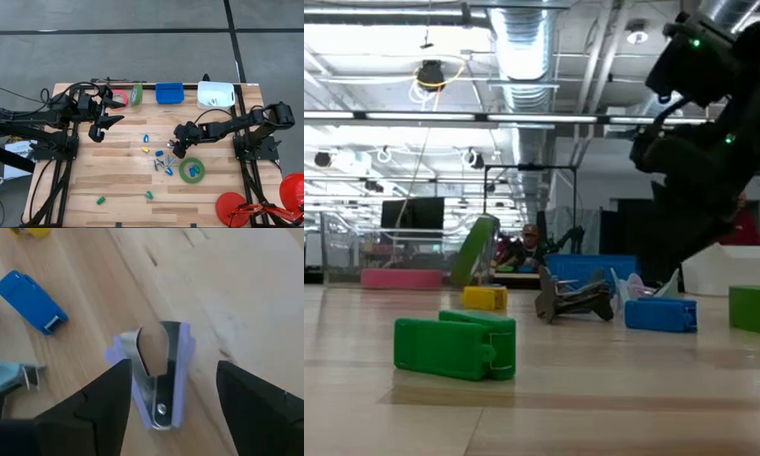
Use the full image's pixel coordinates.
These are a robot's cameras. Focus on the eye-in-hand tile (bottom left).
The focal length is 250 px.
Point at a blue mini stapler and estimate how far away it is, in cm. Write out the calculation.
Location: (30, 303)
Opposite edges: (4, 276), (57, 326)
Size in the image = √((57 - 4)² + (326 - 276)²) = 73 px
Real size ≈ 4.0 cm
Distance from the camera = focal length · real size / size in the image = 250 · 4.0 / 73 = 13.7 cm
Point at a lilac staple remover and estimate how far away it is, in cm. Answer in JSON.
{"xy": [165, 389], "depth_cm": 12.5}
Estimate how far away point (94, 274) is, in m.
0.164
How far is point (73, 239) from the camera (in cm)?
17.3
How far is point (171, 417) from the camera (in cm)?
12.4
